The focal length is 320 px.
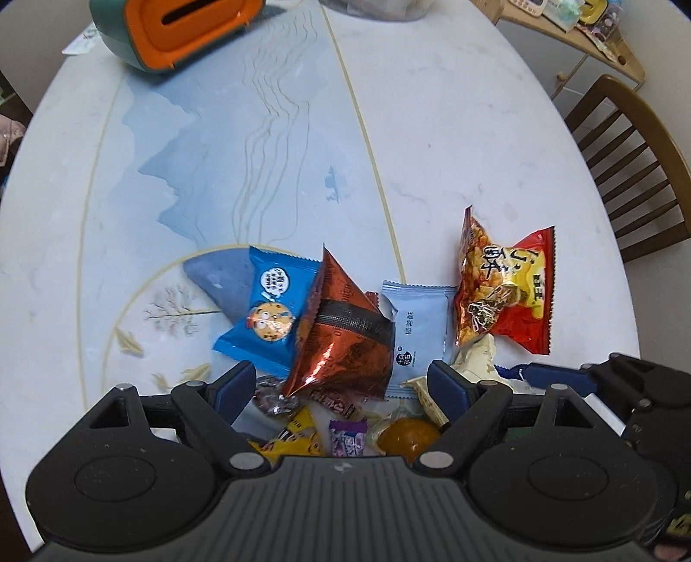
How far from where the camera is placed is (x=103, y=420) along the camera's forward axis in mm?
69

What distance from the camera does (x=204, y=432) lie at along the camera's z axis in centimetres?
6.9

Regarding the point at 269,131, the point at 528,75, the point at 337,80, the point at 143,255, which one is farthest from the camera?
the point at 528,75

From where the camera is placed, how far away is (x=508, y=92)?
34.1cm

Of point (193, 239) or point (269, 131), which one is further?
point (269, 131)

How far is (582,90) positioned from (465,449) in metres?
0.96

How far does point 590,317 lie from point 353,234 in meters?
0.27

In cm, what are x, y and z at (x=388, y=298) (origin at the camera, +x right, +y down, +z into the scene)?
(3.3, 0.8, 23.5)

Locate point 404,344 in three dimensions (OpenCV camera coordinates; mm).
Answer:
(45, 40, 230)

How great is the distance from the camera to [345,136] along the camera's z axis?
289mm

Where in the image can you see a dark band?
[351, 317]

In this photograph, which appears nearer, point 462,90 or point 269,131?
point 269,131

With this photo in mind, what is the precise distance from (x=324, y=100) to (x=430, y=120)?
115 mm

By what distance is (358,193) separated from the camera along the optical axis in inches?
10.82

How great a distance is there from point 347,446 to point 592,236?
35.3 cm

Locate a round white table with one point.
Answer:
[432,129]

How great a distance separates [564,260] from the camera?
0.932 ft

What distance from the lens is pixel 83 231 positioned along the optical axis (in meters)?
0.24

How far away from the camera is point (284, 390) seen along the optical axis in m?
0.16
